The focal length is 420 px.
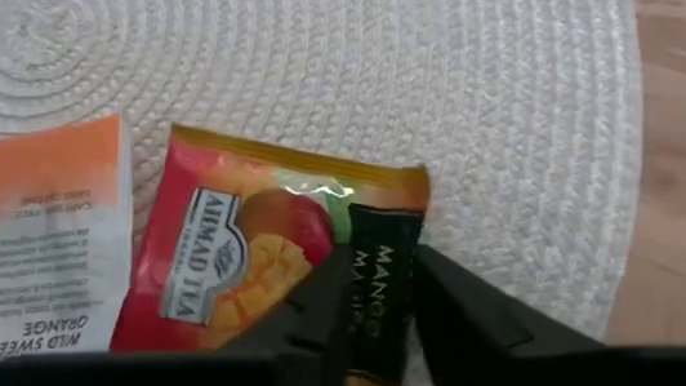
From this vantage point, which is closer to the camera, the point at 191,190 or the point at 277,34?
the point at 191,190

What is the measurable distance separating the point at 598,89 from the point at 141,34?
0.136 m

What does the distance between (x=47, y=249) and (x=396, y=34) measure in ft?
0.359

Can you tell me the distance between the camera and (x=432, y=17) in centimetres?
12.5

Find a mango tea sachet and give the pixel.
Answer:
[250, 266]

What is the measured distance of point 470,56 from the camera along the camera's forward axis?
123 millimetres

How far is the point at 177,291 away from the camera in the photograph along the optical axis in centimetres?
9.5

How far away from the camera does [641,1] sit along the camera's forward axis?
127mm

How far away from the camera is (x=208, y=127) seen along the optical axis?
0.120m

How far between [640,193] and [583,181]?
17 mm

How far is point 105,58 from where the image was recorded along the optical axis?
0.404ft

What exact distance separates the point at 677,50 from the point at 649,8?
16mm

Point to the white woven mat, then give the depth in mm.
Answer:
[313,45], 124 mm

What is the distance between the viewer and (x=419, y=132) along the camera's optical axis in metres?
0.119

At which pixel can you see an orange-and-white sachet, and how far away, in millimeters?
(30,240), 104 millimeters

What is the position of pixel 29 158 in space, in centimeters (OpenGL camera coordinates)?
(-8.0, 0.9, -10.7)

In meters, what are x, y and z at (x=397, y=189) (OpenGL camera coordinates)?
(0.013, 0.001, -0.100)

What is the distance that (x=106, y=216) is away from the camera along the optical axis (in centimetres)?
10.3

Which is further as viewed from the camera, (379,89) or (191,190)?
(379,89)

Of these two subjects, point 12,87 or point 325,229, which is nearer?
point 325,229
